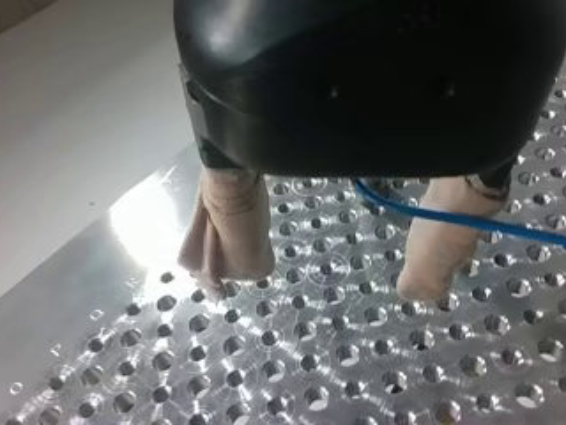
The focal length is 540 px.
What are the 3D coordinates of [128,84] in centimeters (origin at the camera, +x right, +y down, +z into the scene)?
(-49.3, -40.9, 176.7)

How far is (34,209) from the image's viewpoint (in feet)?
4.601

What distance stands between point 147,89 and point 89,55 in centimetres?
38.6

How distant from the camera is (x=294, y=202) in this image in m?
0.262

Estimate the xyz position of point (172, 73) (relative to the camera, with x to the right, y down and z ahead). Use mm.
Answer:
(-354, -445, 1768)

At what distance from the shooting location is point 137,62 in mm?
1861

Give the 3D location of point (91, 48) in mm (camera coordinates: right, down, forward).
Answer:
(-685, -585, 1993)

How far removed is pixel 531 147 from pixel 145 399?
20.8 cm

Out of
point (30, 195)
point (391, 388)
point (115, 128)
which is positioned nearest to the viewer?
point (391, 388)

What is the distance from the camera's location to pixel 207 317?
0.732 ft

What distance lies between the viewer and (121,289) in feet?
0.796

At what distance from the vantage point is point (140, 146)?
1.518 m

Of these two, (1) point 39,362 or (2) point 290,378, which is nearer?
(2) point 290,378

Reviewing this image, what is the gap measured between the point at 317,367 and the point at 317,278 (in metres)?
0.041

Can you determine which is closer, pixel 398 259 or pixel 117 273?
pixel 398 259

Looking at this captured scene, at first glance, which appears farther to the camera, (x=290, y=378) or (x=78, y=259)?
(x=78, y=259)

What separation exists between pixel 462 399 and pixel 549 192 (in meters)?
0.110

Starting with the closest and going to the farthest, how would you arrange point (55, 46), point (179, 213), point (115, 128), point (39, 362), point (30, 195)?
point (39, 362) → point (179, 213) → point (30, 195) → point (115, 128) → point (55, 46)

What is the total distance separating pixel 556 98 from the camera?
282 mm

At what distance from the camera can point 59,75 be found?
6.188 feet

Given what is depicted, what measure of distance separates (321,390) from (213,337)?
0.050m

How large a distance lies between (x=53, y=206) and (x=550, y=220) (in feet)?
4.462

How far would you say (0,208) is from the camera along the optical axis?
143.1cm
